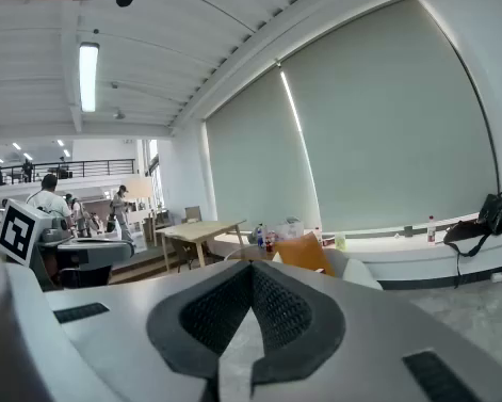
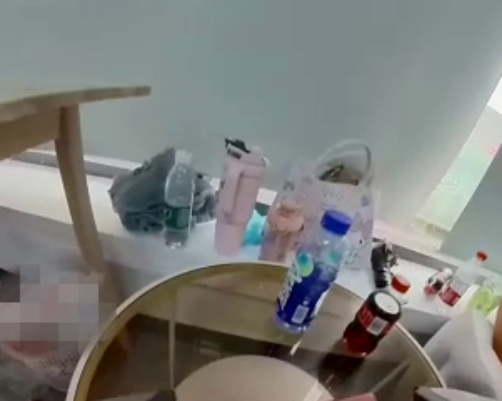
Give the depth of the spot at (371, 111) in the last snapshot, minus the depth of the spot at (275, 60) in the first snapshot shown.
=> -86 centimeters.
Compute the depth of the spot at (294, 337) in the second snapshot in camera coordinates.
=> 36 centimeters.
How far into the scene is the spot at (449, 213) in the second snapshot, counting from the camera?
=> 71 centimeters.
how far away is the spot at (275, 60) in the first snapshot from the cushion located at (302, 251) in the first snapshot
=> 210 centimeters.
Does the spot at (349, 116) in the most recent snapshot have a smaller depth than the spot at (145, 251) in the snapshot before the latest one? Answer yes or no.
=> Yes.
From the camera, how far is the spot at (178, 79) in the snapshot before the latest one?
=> 188 centimeters.
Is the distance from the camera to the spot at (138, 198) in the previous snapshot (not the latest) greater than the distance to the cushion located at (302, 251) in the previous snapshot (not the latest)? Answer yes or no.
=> Yes.
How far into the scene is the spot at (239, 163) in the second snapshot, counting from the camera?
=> 53 centimeters.
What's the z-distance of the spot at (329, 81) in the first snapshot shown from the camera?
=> 125 centimeters.
